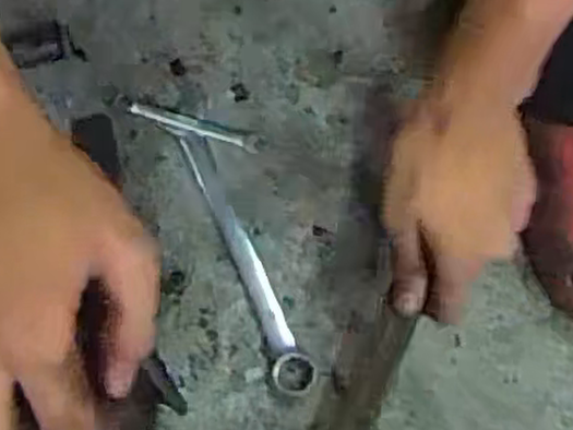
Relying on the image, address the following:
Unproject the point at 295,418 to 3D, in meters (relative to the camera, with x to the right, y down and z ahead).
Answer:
(0.005, 0.130, 0.525)

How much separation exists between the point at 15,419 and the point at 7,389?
0.041 feet

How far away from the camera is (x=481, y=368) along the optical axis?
0.546 m

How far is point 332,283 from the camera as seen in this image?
549mm

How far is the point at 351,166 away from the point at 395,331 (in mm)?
130

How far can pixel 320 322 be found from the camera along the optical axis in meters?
0.540

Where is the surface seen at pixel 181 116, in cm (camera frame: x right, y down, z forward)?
(-7.3, -6.9, 56.1)

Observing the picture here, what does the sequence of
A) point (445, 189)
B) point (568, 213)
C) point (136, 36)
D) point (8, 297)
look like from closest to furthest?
point (8, 297)
point (445, 189)
point (568, 213)
point (136, 36)

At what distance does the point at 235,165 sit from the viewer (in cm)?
55.4

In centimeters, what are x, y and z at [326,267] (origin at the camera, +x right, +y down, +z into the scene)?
(2.7, 3.5, 55.0)

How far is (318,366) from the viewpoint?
1.746 feet

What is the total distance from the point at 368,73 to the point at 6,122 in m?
0.330

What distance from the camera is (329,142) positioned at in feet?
1.868

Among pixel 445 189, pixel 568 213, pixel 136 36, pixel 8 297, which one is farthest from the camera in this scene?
pixel 136 36

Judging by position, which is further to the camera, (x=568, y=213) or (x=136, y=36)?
(x=136, y=36)

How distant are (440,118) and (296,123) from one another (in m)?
0.157

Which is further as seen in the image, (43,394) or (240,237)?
(240,237)

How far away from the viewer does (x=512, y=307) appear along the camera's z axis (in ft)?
1.804

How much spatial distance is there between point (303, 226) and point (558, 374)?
19.2cm

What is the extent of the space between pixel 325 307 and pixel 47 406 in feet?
0.914

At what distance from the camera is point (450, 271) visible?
458mm

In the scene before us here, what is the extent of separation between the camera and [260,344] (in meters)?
0.533

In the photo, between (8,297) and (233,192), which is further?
(233,192)
